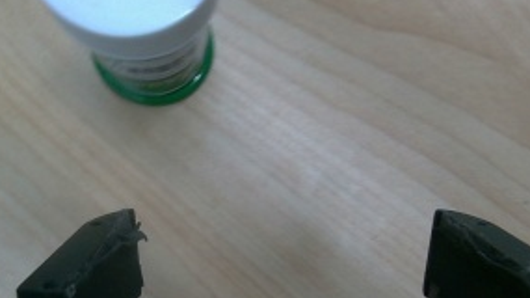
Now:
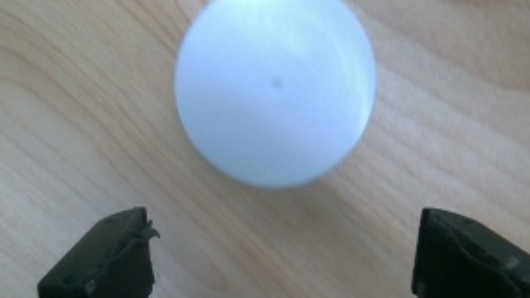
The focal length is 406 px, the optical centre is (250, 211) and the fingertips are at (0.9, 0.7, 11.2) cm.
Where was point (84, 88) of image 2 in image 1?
out of view
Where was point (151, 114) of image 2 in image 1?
[37, 61]
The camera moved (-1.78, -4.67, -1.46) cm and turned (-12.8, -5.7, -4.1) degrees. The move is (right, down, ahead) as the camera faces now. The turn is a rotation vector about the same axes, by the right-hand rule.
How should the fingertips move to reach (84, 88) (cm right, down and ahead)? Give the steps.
Match in image 1: out of view, so can't triangulate
Depth by eye: about 13.0 cm
Right of the camera = (x - centre x) * depth / focal length = (84 - 250) * 13.0 / 406 = -5.3 cm
Down from the camera = (y - centre y) * depth / focal length = (88 - 211) * 13.0 / 406 = -3.9 cm
Offset = (right, down, depth) - fingertips = (-5.3, -3.9, 13.0) - (0.9, 0.7, 11.2) = (-6.2, -4.6, 1.8) cm
If I closed now, would that point be between the fingertips? no
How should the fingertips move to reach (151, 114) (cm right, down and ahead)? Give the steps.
Match in image 1: (37, 61)
Lens distortion: small
Without the rotation = (37, 61) rotated by (12.8, 5.7, 4.1) degrees = (80, -58)
Parallax in y = -58 - 114 = -172 px
Pixels from centre = -58 - 211 = -269 px
Depth = (focal length * move down - pixels from centre * move ahead) / parallax = (406 * (-4.67) - (-269) * (-1.46)) / (-172) = (-1896.02 - 392.74) / (-172) = -2288.76 / (-172) = 13.3 cm
Right of the camera = (x - centre x) * depth / focal length = (151 - 250) * 13.3 / 406 = -3.2 cm
Down from the camera = (y - centre y) * depth / focal length = (114 - 211) * 13.3 / 406 = -3.2 cm
Offset = (right, down, depth) - fingertips = (-3.2, -3.2, 13.3) - (0.9, 0.7, 11.2) = (-4.1, -3.9, 2.1) cm
If I closed now, would that point be between the fingertips? no
